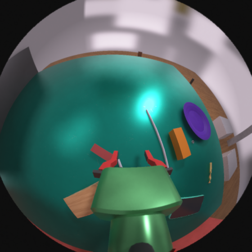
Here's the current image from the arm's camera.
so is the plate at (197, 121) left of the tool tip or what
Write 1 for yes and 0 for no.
0
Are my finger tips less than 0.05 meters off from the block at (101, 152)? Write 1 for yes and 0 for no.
0
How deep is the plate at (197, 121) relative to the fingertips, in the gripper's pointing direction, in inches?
4.8 inches.
